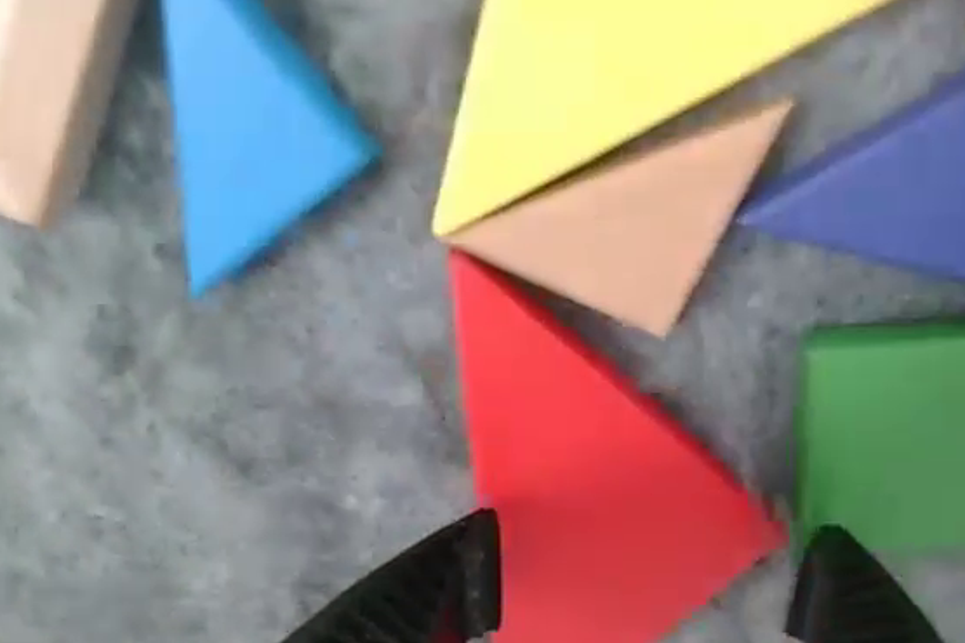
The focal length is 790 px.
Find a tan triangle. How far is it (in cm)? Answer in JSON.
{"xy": [637, 228], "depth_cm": 12.0}
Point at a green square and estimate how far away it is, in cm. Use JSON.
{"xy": [931, 435], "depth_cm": 13.2}
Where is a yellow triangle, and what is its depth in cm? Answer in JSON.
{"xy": [626, 61], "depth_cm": 11.0}
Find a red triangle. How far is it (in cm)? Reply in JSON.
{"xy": [592, 513], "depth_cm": 14.3}
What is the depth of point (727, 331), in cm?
13.4
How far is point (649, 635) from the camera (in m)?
0.15
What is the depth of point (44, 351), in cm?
13.5
